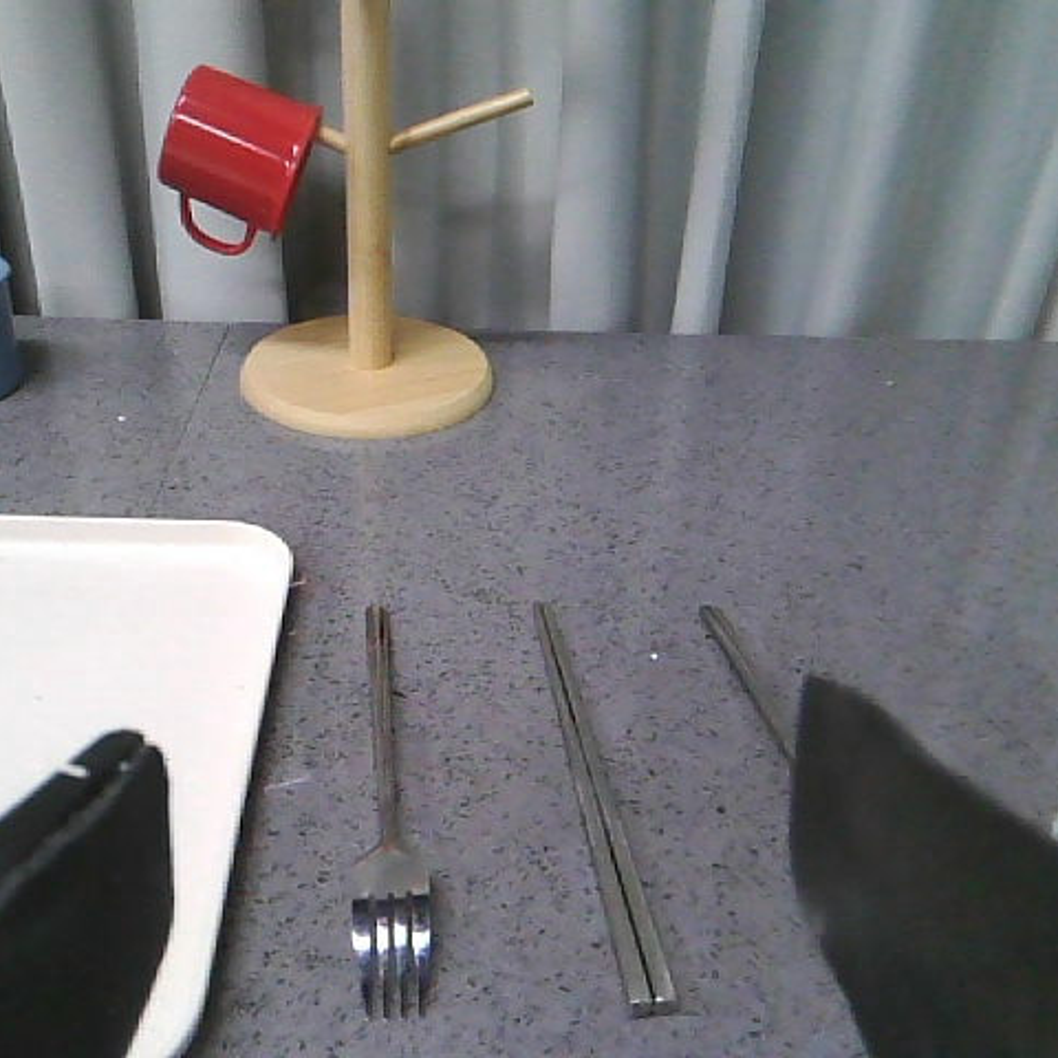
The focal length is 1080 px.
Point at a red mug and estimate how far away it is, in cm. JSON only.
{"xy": [236, 148], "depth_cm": 55.6}
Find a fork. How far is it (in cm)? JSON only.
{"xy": [393, 937], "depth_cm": 32.8}
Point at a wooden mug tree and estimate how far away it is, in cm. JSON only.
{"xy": [369, 373], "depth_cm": 63.0}
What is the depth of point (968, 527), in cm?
53.5
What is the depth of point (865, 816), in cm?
9.8
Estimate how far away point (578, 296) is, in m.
0.71
